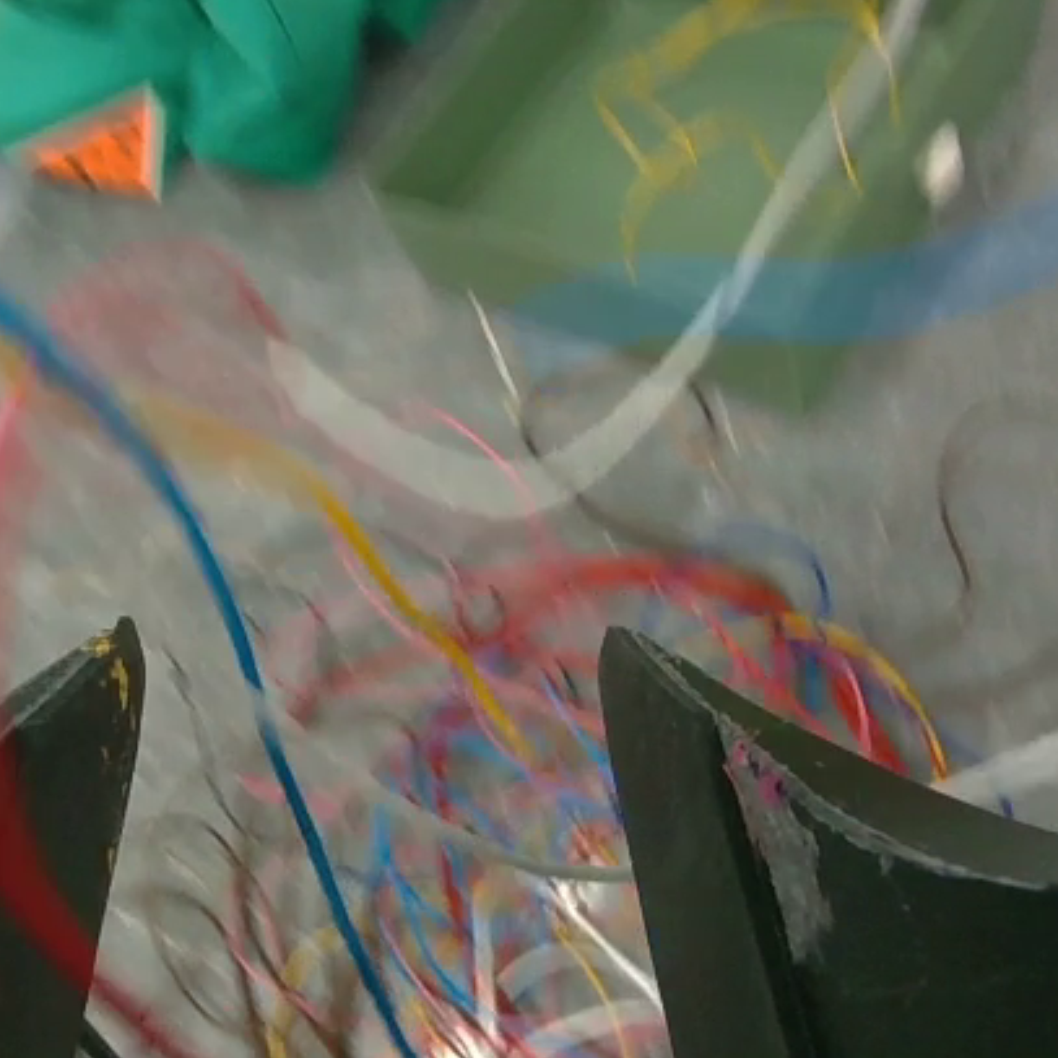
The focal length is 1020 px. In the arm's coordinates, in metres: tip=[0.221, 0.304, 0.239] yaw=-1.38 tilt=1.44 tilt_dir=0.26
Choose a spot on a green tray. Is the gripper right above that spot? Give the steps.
Green tray: pixel (503, 180)
Going straight down, the gripper lands at: (663, 911)
Error right in the image ≈ -0.023 m
Error up in the image ≈ 0.324 m
Image right, in the arm's axes = (cos(yaw), sin(yaw)) = (cos(-1.38), sin(-1.38)) = (0.190, -0.982)
Image up, in the arm's axes = (-sin(yaw), cos(yaw)) = (0.982, 0.190)
Move = error right * image right + error up * image up = -0.023 * (0.190, -0.982) + 0.324 * (0.982, 0.190) = (0.314, 0.084) m
Target = tip + move = (0.221, 0.304) + (0.314, 0.084) = (0.535, 0.388) m
Length of the move = sqrt(0.314^2 + 0.084^2) = 0.325 m
Lined up (within 0.02 m)? 0.325 >= 0.02, so no
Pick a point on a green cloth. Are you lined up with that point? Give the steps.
Green cloth: pixel (230, 3)
Going straight down, the gripper lands at: (663, 911)
Error right in the image ≈ -0.116 m
Error up in the image ≈ 0.383 m
Image right, in the arm's axes = (cos(yaw), sin(yaw)) = (cos(-1.38), sin(-1.38)) = (0.190, -0.982)
Image up, in the arm's axes = (-sin(yaw), cos(yaw)) = (0.982, 0.190)
Move = error right * image right + error up * image up = -0.116 * (0.190, -0.982) + 0.383 * (0.982, 0.190) = (0.354, 0.187) m
Target = tip + move = (0.221, 0.304) + (0.354, 0.187) = (0.575, 0.491) m
Length of the move = sqrt(0.354^2 + 0.187^2) = 0.400 m
Lined up (within 0.02 m)? 0.400 >= 0.02, so no
